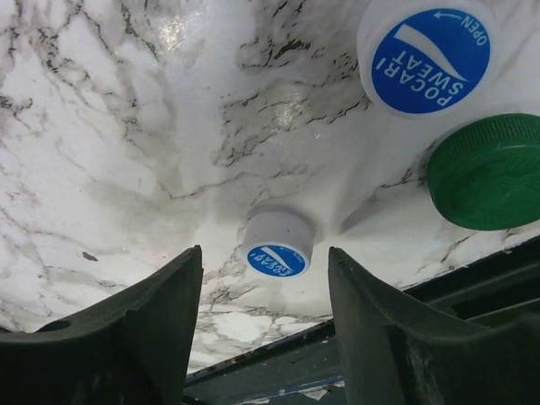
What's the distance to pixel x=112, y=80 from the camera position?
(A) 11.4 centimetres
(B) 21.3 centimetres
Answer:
(A) 11.4 centimetres
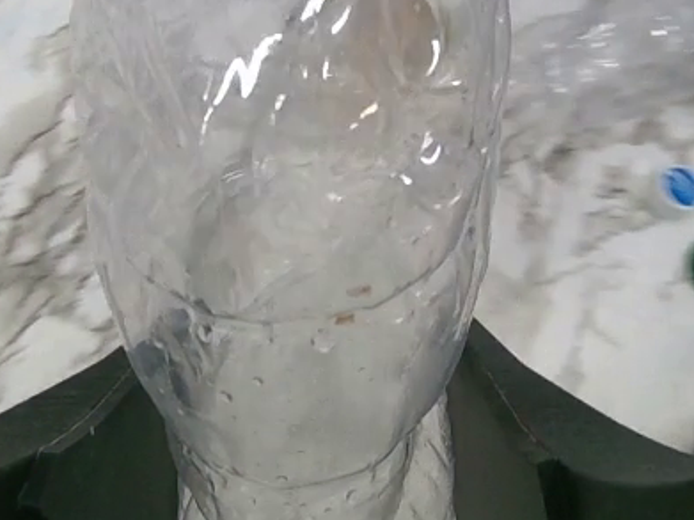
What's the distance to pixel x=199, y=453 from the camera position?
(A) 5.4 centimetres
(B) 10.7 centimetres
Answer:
(B) 10.7 centimetres
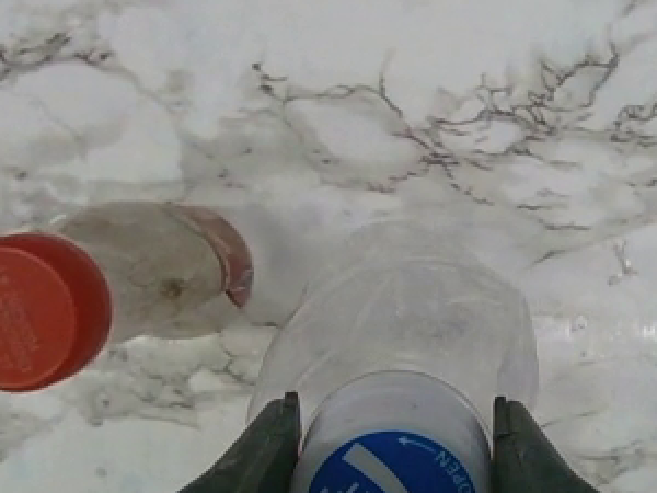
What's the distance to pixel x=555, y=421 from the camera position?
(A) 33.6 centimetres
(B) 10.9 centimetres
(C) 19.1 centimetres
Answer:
(A) 33.6 centimetres
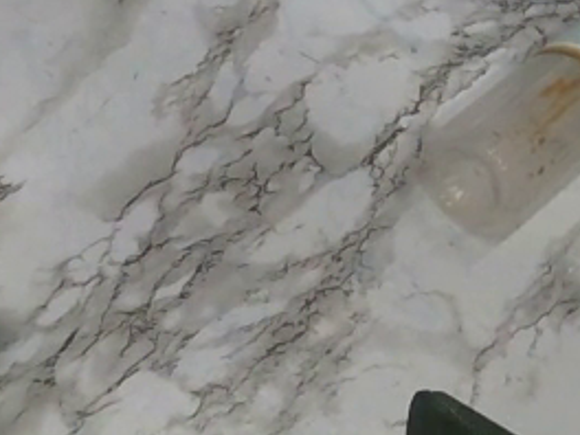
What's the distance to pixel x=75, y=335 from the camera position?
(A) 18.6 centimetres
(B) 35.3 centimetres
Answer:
(B) 35.3 centimetres
